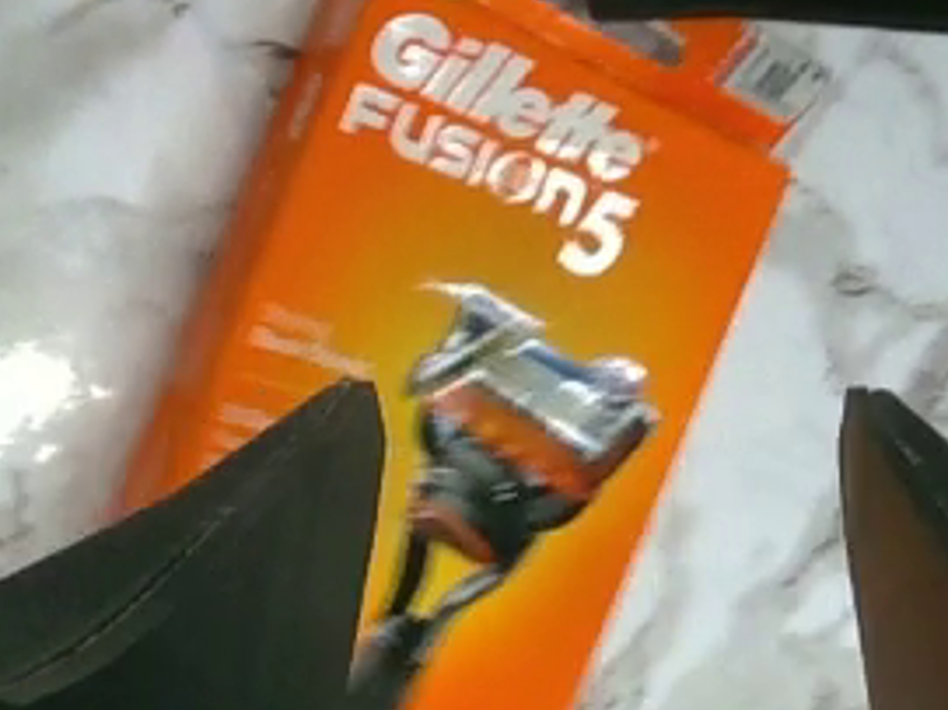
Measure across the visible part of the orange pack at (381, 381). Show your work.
True size ~ 10.0 cm
Edges: (196, 306), (656, 494)
Size in pixels = sqrt((656 - 196)**2 + (494 - 306)**2) = 497 px
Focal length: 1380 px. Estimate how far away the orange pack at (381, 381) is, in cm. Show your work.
Distance = focal length * true size / size in pixels = 1380 * 10.0 / 497 = 27.8 cm
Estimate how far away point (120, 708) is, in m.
0.080
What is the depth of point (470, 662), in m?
0.273
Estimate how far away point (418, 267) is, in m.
0.253
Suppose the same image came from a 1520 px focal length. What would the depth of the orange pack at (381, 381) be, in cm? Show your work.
Distance = focal length * true size / size in pixels = 1520 * 10.0 / 497 = 30.6 cm
